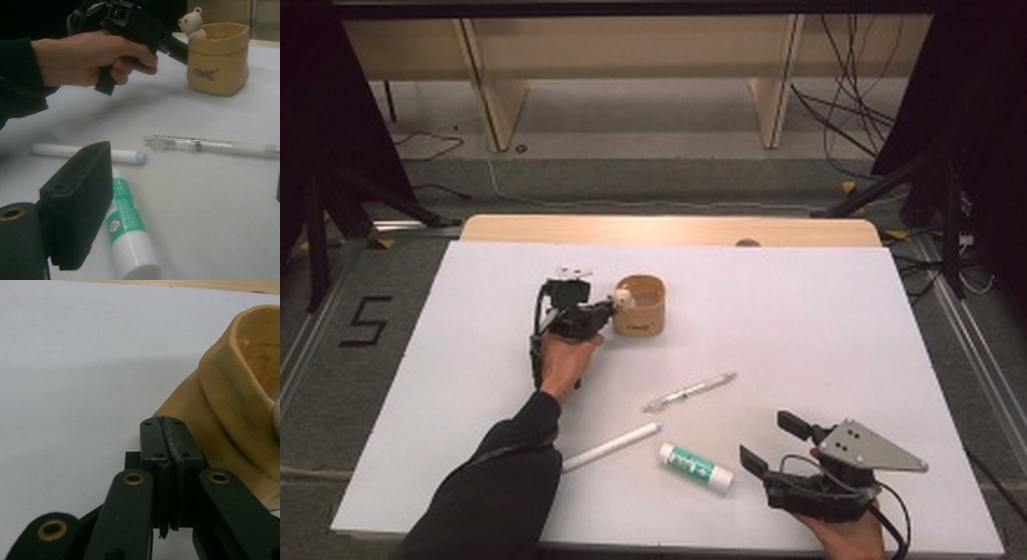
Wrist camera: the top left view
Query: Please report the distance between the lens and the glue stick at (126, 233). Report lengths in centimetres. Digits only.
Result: 16.7
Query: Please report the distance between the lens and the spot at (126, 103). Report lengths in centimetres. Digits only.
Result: 37.5
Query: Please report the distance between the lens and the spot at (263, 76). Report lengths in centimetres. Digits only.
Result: 35.7
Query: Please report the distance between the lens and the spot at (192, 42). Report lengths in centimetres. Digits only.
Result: 31.8
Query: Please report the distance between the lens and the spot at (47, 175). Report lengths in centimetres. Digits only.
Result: 27.6
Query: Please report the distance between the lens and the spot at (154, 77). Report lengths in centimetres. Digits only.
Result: 43.2
